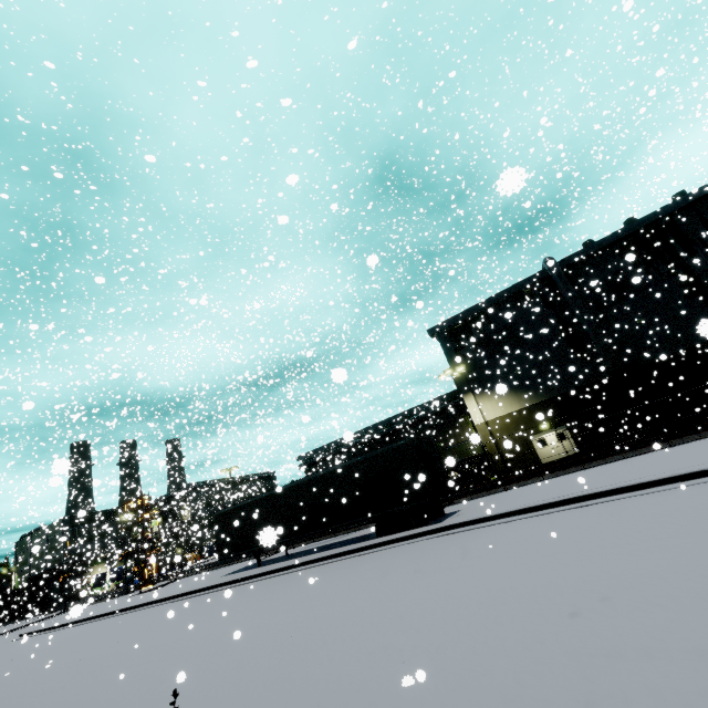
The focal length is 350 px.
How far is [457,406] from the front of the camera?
1724 inches

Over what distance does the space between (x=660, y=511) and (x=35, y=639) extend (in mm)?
33934

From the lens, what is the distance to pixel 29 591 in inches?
2387

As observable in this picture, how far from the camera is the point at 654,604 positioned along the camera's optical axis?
4160 millimetres

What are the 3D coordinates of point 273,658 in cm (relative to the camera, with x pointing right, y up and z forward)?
(-144, -548, 636)

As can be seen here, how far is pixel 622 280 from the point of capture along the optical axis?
2986cm

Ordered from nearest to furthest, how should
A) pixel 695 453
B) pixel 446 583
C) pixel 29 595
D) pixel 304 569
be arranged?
pixel 446 583 → pixel 695 453 → pixel 304 569 → pixel 29 595

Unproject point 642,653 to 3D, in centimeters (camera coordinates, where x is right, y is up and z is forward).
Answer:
(277, -288, 340)

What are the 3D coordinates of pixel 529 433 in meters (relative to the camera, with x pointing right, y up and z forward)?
(15.63, -7.05, 31.56)

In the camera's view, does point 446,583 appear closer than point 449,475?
Yes

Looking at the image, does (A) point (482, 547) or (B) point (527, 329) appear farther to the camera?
(B) point (527, 329)

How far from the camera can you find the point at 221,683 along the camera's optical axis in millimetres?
6012

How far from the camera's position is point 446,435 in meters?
37.2

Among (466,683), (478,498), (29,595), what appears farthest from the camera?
(29,595)

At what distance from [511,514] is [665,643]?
945cm

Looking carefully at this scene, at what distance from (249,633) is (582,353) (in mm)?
31226

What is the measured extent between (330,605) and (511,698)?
640 cm

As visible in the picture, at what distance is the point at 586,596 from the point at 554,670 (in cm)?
180

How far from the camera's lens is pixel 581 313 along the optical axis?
2923cm

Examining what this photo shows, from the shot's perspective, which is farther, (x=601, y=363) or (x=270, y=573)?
(x=601, y=363)

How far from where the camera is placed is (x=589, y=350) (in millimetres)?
30203

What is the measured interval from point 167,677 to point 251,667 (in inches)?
95.6

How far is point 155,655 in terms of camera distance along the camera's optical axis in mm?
9273
